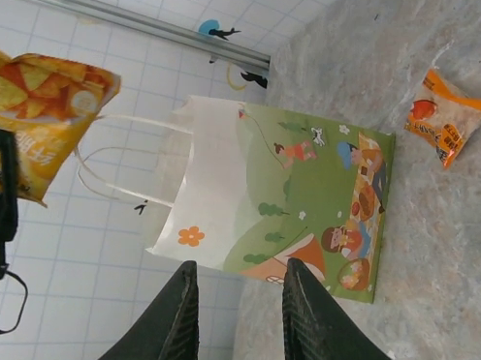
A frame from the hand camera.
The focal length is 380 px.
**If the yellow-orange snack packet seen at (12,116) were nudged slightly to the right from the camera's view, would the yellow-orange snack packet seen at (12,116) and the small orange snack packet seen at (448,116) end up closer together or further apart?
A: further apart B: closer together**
B

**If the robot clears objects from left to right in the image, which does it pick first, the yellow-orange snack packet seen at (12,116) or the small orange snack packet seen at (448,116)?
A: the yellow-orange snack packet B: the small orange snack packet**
A

